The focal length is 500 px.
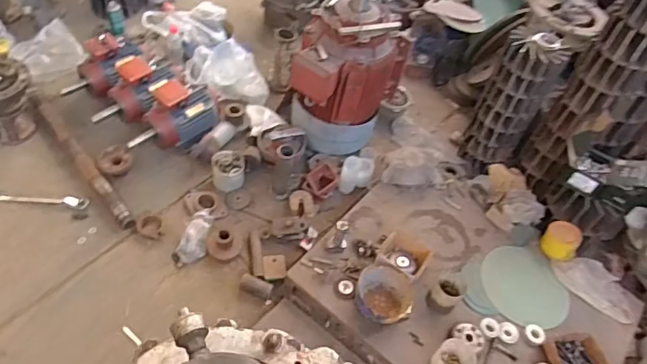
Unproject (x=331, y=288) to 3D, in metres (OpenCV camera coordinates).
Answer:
(0.023, 0.332, 1.572)

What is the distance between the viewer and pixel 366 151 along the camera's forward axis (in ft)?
6.705

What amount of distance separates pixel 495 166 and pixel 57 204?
5.432 feet

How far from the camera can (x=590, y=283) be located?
5.640ft

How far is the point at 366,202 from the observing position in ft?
5.882

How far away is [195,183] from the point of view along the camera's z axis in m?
1.934

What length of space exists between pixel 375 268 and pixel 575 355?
63.5 centimetres

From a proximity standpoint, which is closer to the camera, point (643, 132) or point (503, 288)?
point (503, 288)

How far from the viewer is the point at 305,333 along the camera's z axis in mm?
1581

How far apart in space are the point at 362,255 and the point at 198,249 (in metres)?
0.537

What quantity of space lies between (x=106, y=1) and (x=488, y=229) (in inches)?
77.39

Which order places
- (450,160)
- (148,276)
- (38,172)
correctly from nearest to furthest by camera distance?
1. (148,276)
2. (38,172)
3. (450,160)

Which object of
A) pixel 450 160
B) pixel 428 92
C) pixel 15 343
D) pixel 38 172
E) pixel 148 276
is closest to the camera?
pixel 15 343

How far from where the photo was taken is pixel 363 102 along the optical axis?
1.826m

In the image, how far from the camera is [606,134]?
5.869ft

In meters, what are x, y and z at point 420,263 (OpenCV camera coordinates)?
(0.313, 0.263, 1.629)

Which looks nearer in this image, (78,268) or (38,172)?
(78,268)

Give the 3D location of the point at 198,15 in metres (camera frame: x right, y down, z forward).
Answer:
(-0.582, -0.776, 2.296)

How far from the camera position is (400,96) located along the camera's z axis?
2.111m

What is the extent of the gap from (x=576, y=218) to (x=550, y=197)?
0.114 metres

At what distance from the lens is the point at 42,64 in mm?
2087

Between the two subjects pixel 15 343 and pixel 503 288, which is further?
pixel 503 288

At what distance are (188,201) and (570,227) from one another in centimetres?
132.1
